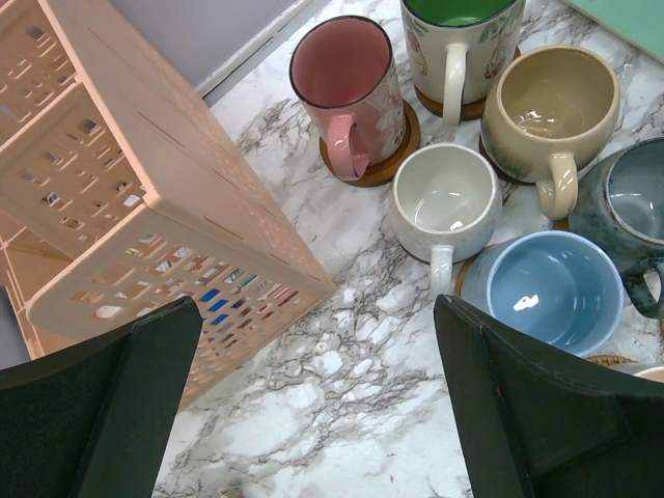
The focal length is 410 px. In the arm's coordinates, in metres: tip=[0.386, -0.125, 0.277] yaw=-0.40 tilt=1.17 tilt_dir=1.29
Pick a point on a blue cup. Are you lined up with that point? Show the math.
Blue cup: at (550, 284)
Spot straight below the gripper: (398, 345)
Offset right in the image ~ 0.137 m
Offset up in the image ~ 0.047 m
Image right, in the arm's axes = (cos(yaw), sin(yaw)) = (cos(-0.40), sin(-0.40)) = (0.921, -0.389)
Image up, in the arm's axes = (-sin(yaw), cos(yaw)) = (0.389, 0.921)
Move = offset right * image right + offset up * image up = 0.137 * (0.921, -0.389) + 0.047 * (0.389, 0.921) = (0.144, -0.010) m
Target = tip + move = (0.386, -0.125) + (0.144, -0.010) = (0.530, -0.135) m
Distance to move = sqrt(0.144**2 + (-0.010)**2) = 0.144 m
Lined up (within 0.02 m)? 0.144 >= 0.02, so no
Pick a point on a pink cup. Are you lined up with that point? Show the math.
Pink cup: at (344, 80)
Spot straight below the gripper: (398, 345)
Offset right in the image ~ -0.025 m
Offset up in the image ~ 0.231 m
Image right, in the arm's axes = (cos(yaw), sin(yaw)) = (cos(-0.40), sin(-0.40)) = (0.921, -0.389)
Image up, in the arm's axes = (-sin(yaw), cos(yaw)) = (0.389, 0.921)
Move = offset right * image right + offset up * image up = -0.025 * (0.921, -0.389) + 0.231 * (0.389, 0.921) = (0.067, 0.222) m
Target = tip + move = (0.386, -0.125) + (0.067, 0.222) = (0.453, 0.097) m
Distance to move = sqrt(0.067**2 + 0.222**2) = 0.232 m
Lined up (within 0.02 m)? 0.232 >= 0.02, so no
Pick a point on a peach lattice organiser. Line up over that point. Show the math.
Peach lattice organiser: at (139, 210)
Spot straight below the gripper: (398, 345)
Offset right in the image ~ -0.069 m
Offset up in the image ~ 0.039 m
Image right, in the arm's axes = (cos(yaw), sin(yaw)) = (cos(-0.40), sin(-0.40)) = (0.921, -0.389)
Image up, in the arm's axes = (-sin(yaw), cos(yaw)) = (0.389, 0.921)
Move = offset right * image right + offset up * image up = -0.069 * (0.921, -0.389) + 0.039 * (0.389, 0.921) = (-0.048, 0.063) m
Target = tip + move = (0.386, -0.125) + (-0.048, 0.063) = (0.338, -0.062) m
Distance to move = sqrt((-0.048)**2 + 0.063**2) = 0.079 m
Already lined up (within 0.02 m)? 0.079 >= 0.02, so no
